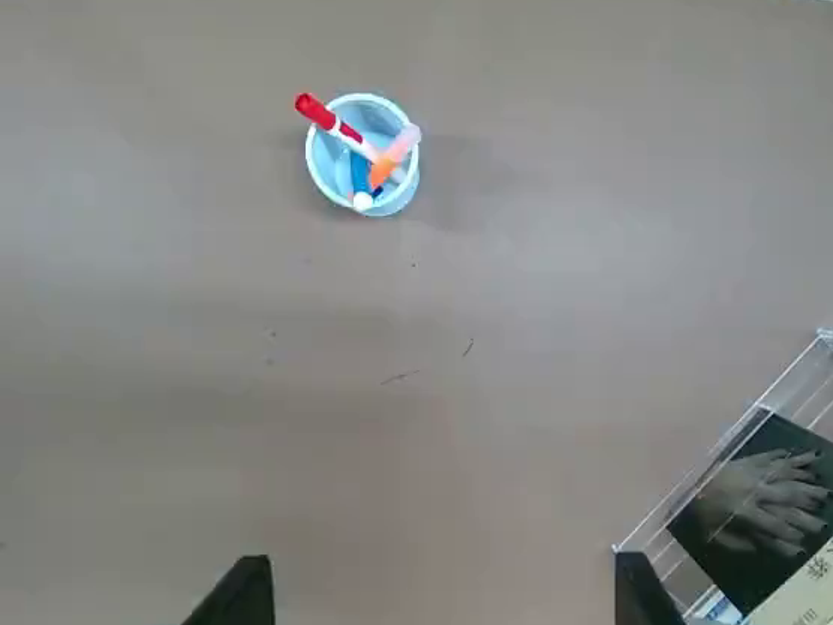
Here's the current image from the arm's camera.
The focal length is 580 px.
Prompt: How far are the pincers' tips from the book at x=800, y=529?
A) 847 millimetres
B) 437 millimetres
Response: B

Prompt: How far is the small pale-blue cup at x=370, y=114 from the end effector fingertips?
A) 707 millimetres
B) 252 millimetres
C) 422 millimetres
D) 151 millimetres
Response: C

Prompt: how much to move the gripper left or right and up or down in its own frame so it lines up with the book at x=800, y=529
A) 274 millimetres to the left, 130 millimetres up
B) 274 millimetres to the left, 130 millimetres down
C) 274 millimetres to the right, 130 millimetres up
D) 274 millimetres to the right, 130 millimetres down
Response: D

